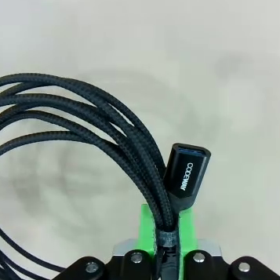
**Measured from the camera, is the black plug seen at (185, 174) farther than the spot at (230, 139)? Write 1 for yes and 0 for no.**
0

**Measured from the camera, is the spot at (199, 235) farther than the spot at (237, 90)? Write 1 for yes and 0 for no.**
1

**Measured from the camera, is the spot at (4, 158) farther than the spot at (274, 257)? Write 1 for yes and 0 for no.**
0

